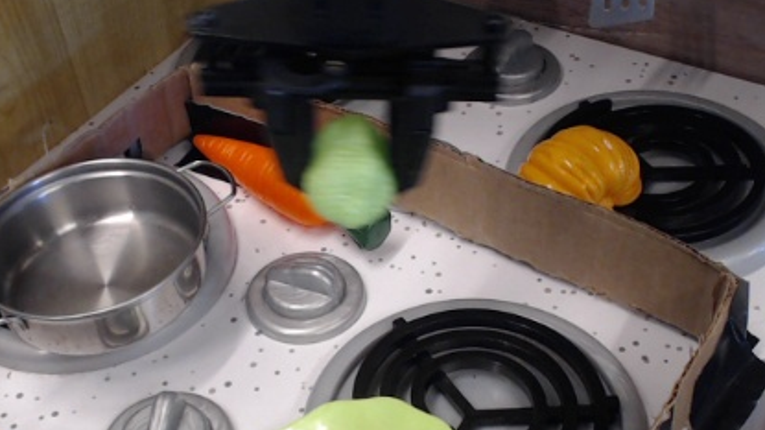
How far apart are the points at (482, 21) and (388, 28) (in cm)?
3.0
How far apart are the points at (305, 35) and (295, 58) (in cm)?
2.4
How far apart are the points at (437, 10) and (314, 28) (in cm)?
4.2
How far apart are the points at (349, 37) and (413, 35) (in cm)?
2.1
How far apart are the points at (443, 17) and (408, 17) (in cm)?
1.1
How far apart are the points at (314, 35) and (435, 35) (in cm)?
3.8
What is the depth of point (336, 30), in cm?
34.3
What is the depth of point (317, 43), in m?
0.35
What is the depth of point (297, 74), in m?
0.36
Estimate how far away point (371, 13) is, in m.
0.34
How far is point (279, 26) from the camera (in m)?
0.35
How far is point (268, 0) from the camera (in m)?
0.36
